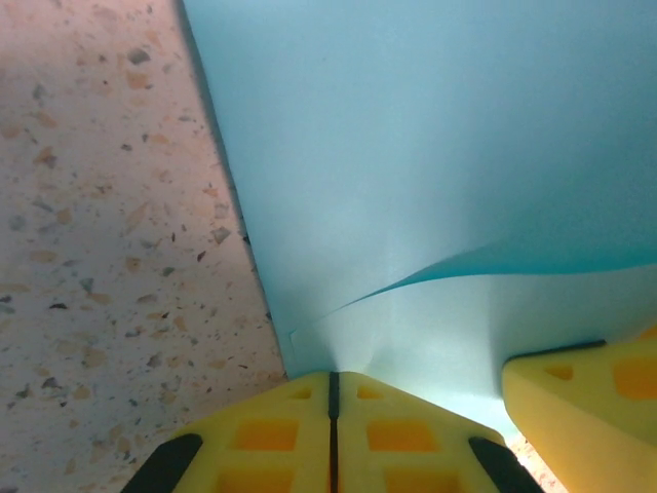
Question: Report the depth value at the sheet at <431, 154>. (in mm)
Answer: 87

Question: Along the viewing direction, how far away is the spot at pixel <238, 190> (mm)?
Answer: 74

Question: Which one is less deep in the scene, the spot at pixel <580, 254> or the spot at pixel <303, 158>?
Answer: spot at pixel <303, 158>

